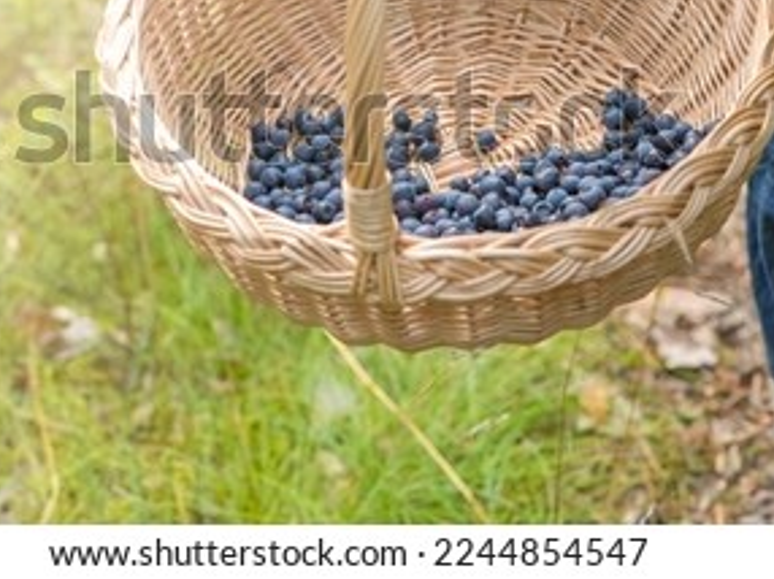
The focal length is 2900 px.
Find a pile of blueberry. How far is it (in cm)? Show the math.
Location: (483, 193)
Edges: (250, 177), (704, 133)
Size in the image = √((704 − 250)² + (177 − 133)²) = 456 px
True size ≈ 22.9 cm
Depth = focal length × true size ÷ size in the image = 2900 × 22.9 ÷ 456 = 145.6 cm
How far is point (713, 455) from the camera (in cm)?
174.6
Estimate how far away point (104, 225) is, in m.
1.849
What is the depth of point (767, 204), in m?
1.528
